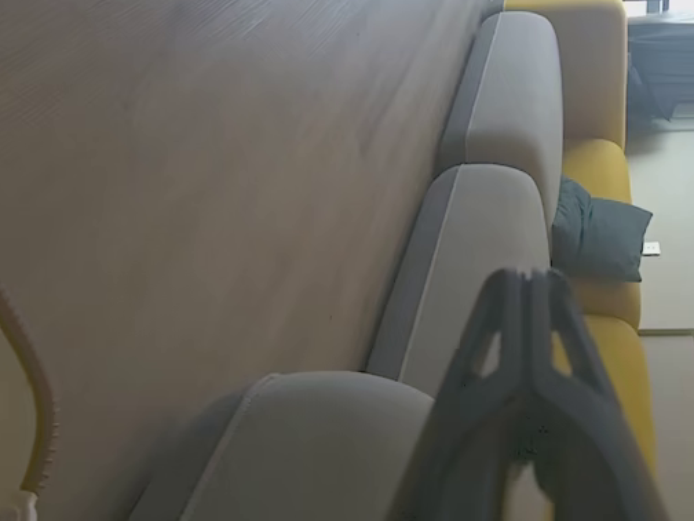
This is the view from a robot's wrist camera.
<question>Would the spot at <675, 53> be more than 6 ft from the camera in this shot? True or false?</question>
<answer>True</answer>
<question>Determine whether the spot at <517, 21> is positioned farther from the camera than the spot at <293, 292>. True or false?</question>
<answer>True</answer>
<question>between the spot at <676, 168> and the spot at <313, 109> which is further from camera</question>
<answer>The spot at <676, 168></answer>
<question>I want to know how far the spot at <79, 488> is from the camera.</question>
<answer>2.4 ft</answer>
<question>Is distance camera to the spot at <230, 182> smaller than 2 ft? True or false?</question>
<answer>False</answer>
